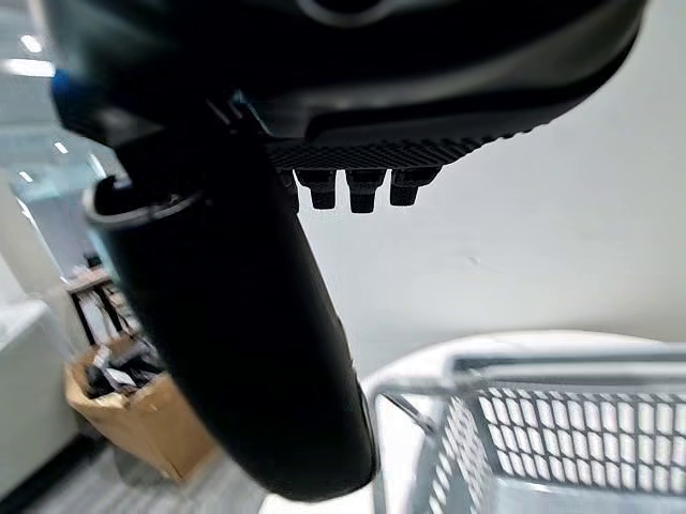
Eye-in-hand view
Prompt: Need depth of the surface at (169, 482) from the camera.
Response: The z-distance from the camera to the surface at (169, 482) is 117.6 centimetres.

Prompt: Give me the range from the camera to the surface at (263, 496).
Response: The surface at (263, 496) lies at roughly 103.1 centimetres from the camera.

Prompt: Estimate the distance between the camera and the surface at (485, 284).
Response: The camera is separated from the surface at (485, 284) by 69.8 centimetres.

Prompt: Length of the straight line joining the surface at (641, 394) and the surface at (169, 482)?
Response: The segment joining the surface at (641, 394) and the surface at (169, 482) has a length of 141.9 centimetres.

Prompt: Where along the depth axis is the surface at (534, 324), counting from the camera?
Response: The distance from the camera to the surface at (534, 324) is 68.9 centimetres.

Prompt: Can you tell if the surface at (360, 408) is closer to the camera than the surface at (641, 394)?
Response: Yes.

